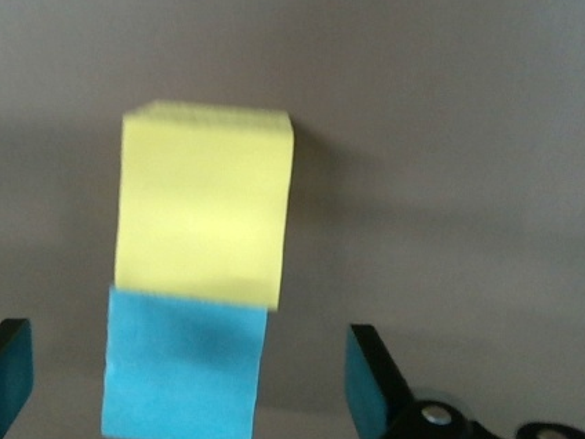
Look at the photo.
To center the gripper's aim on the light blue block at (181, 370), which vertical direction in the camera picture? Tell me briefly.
Go down.
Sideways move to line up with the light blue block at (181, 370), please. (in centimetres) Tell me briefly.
About 0.4 centimetres left, I think.
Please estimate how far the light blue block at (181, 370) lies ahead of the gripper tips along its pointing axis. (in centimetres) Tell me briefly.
Looks like 1.9 centimetres.
